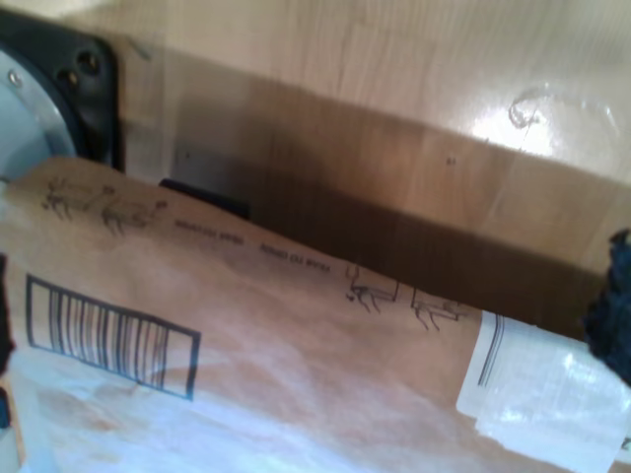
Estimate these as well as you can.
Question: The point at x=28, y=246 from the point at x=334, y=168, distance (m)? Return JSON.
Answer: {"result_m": 0.140}

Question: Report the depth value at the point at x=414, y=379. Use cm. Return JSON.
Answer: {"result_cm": 21.7}

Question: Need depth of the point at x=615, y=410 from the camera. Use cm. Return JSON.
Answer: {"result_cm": 20.8}

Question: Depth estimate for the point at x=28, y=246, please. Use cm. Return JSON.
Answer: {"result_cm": 23.7}

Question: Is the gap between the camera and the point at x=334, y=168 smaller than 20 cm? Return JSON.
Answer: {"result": false}

